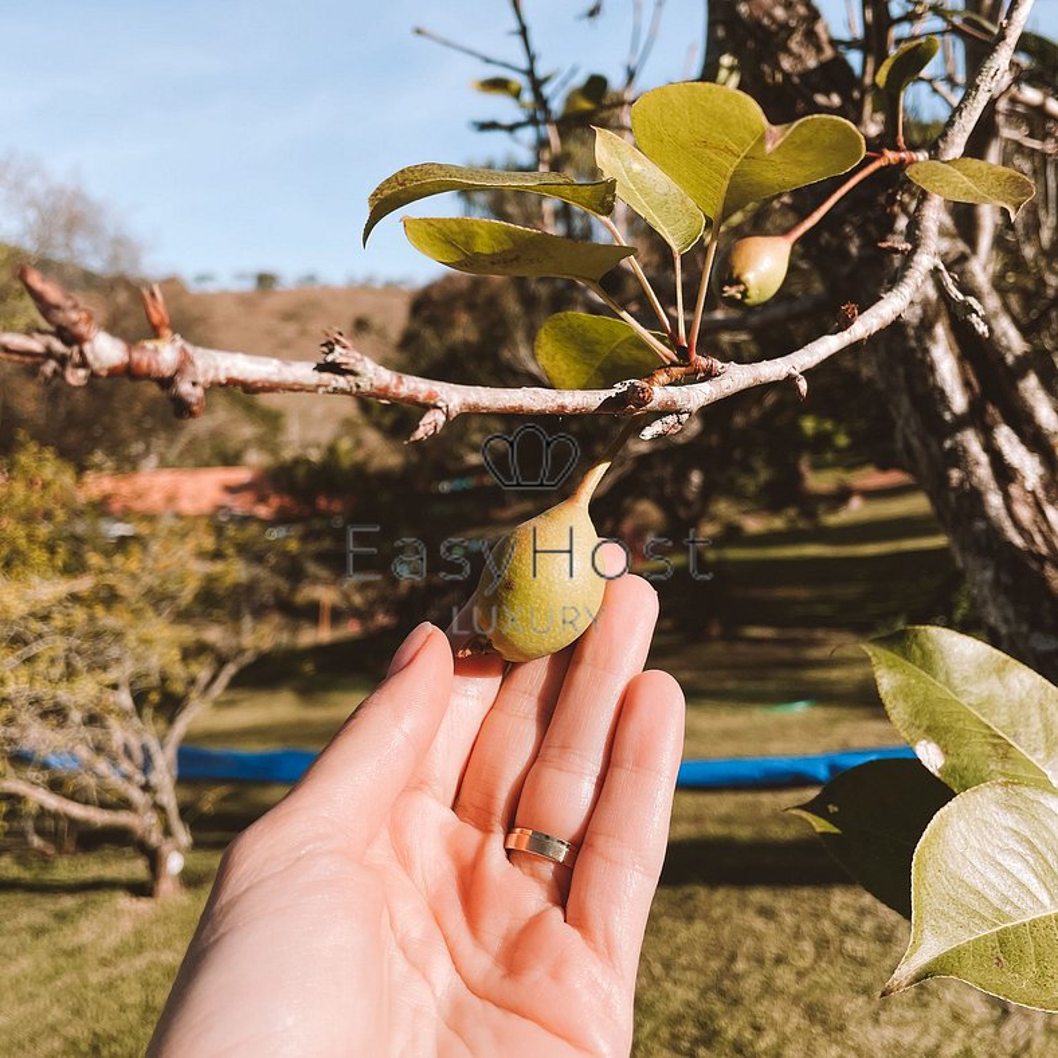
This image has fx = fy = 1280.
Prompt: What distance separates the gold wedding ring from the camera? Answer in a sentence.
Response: The gold wedding ring lies at roughly 0.343 meters from the camera.

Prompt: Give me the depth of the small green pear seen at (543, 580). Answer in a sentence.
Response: The small green pear seen at (543, 580) lies at roughly 0.281 meters from the camera.

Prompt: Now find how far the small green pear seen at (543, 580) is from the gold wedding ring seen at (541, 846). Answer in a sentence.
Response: The small green pear seen at (543, 580) lies at a distance from the gold wedding ring seen at (541, 846) of about 0.096 meters.

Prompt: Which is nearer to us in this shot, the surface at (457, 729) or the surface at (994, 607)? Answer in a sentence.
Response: Weighing the surface at (457, 729) against the surface at (994, 607) for camera distance, the nearer is the surface at (994, 607).

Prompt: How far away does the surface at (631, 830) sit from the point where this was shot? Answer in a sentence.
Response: The photo places the surface at (631, 830) at a depth of 0.332 meters.

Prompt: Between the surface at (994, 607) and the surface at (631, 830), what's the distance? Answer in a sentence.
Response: The straight-line distance between the surface at (994, 607) and the surface at (631, 830) is 0.109 meters.

